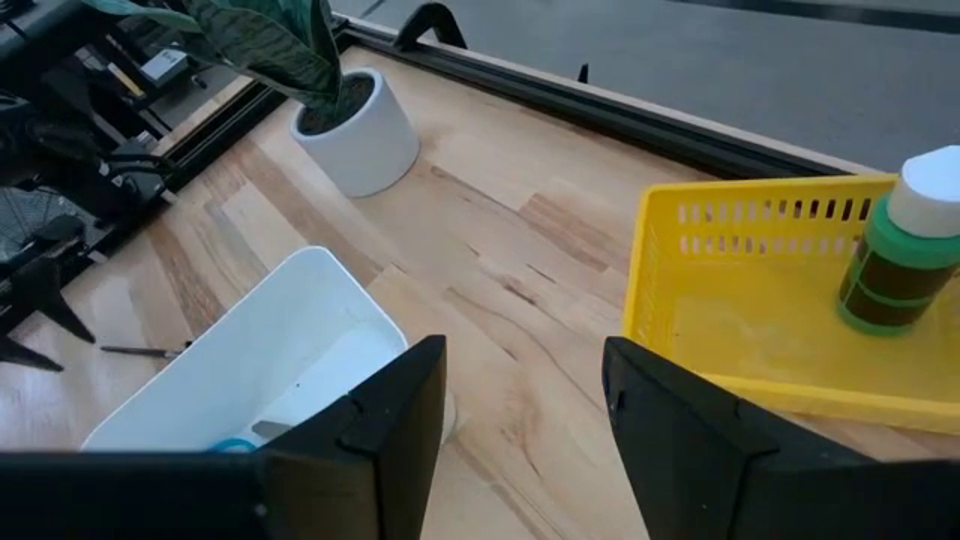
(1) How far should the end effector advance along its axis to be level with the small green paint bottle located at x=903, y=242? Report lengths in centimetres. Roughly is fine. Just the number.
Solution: 9
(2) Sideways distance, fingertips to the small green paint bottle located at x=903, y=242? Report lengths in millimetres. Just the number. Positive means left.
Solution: -156
